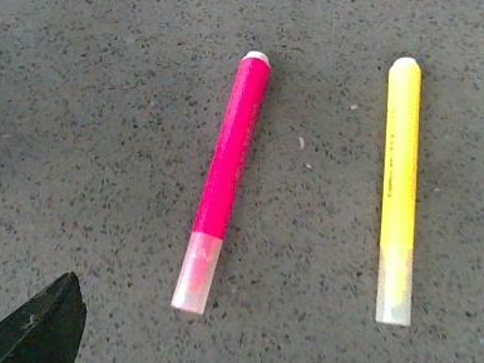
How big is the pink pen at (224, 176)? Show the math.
Real span ≈ 13.0 cm
Edge pixels: (186, 311), (259, 53)
Span in the image = sqrt((259 - 186)^2 + (311 - 53)^2) = 268 px
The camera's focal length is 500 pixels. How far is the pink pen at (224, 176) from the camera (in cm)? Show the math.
Distance from the camera = focal length * real span / span in the image = 500 * 13.0 / 268 = 24.3 cm
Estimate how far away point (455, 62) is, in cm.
26.3
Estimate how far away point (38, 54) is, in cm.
26.7
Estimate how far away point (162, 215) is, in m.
0.243
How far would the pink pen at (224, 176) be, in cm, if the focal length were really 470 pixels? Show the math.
Distance from the camera = focal length * real span / span in the image = 470 * 13.0 / 268 = 22.8 cm
